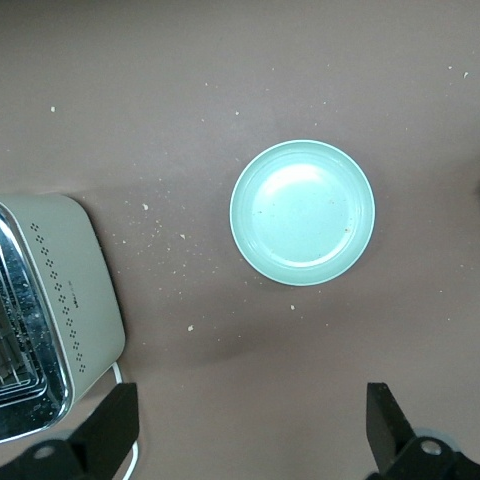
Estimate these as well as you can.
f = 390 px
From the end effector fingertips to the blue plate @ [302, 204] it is 40.1 cm.
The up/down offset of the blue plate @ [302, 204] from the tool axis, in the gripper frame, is 8.4 cm up.
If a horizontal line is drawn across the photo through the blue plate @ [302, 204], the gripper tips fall below it.
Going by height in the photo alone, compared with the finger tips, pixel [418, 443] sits lower.
